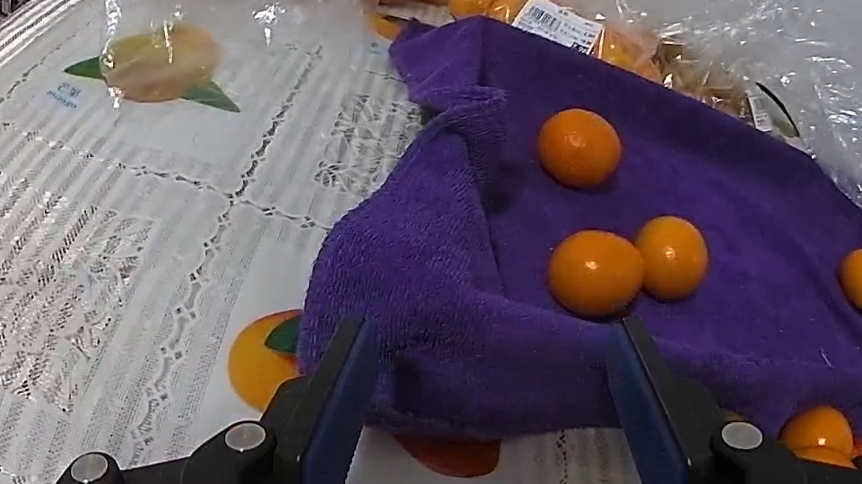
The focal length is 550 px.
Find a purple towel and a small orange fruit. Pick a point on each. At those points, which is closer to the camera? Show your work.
Purple towel: pixel (444, 253), depth ~ 15.3 cm
Small orange fruit: pixel (593, 272), depth ~ 18.7 cm
Depths: 15.3 < 18.7
Closer to the camera: purple towel
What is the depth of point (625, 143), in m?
0.32
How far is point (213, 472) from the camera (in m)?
0.06
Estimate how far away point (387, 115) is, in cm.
26.2
